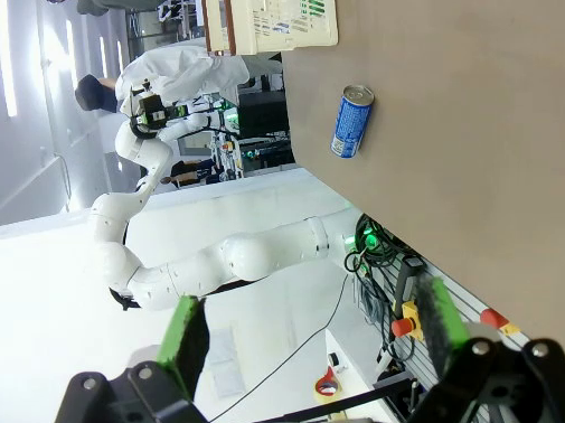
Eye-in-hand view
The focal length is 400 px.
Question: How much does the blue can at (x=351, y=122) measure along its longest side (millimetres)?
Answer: 135

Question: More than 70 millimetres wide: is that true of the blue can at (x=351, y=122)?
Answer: Nope.

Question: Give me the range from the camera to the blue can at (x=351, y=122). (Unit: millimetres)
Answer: 661

